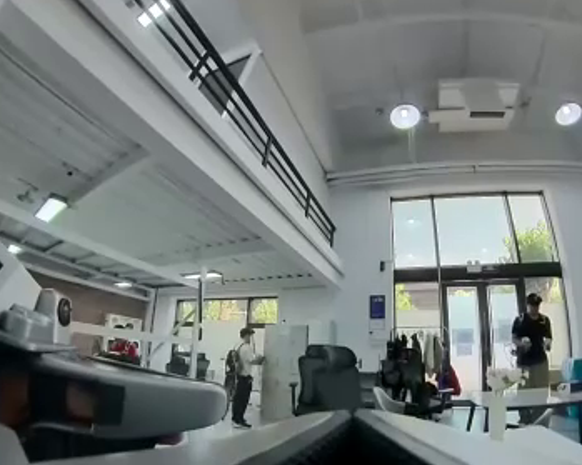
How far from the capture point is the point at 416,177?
4.77 meters

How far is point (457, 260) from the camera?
4.05 metres

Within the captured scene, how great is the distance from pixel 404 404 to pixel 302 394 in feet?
3.74

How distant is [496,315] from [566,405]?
3.19 metres

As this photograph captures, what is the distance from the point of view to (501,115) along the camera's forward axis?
9.758ft

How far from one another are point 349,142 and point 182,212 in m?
3.83

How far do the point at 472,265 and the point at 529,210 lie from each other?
182.0 cm

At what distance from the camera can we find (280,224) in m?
2.86

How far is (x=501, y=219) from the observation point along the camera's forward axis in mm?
3986

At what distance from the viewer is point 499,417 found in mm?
559

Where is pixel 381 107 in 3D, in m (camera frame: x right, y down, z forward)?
(1.574, -2.431, 4.515)

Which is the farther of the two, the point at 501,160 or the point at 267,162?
the point at 501,160

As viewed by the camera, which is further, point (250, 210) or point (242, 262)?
point (242, 262)

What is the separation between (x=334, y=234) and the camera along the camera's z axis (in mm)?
5233

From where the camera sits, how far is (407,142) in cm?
507.6

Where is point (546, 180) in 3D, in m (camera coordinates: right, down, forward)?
(4.997, -1.408, 3.601)

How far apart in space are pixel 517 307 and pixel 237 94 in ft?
17.47

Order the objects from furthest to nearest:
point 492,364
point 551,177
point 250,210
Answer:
point 551,177, point 492,364, point 250,210

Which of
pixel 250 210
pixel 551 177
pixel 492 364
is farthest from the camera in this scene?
pixel 551 177

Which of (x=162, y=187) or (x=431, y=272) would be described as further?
(x=431, y=272)

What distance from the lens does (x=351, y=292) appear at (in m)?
4.52

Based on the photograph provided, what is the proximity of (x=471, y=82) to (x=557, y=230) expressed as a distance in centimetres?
311.7

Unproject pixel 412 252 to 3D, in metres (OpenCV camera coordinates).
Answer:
(2.358, 0.325, 4.551)
